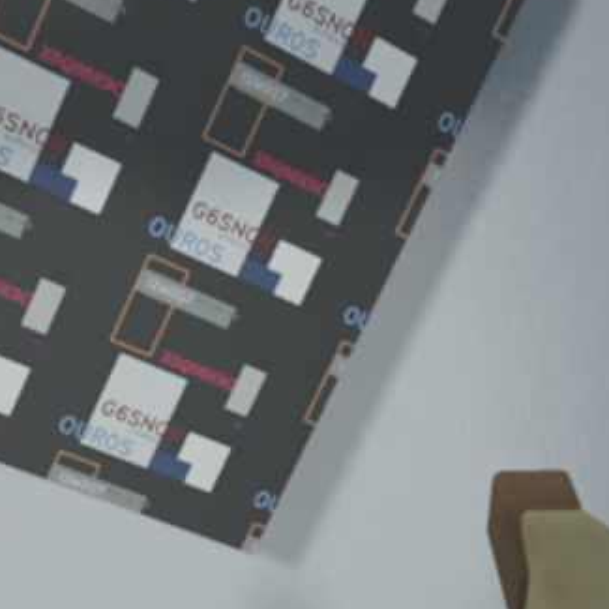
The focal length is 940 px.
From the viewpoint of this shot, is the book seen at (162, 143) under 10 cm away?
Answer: No.
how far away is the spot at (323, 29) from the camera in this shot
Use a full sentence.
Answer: The range from the camera to the spot at (323, 29) is 21.2 cm.
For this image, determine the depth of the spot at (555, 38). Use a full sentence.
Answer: The range from the camera to the spot at (555, 38) is 25.8 cm.
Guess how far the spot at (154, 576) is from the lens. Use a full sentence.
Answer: The distance from the camera to the spot at (154, 576) comes out to 26.3 cm.
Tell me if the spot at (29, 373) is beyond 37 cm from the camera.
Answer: No.
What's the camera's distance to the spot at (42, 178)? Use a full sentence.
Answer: The spot at (42, 178) lies at roughly 20.6 cm from the camera.
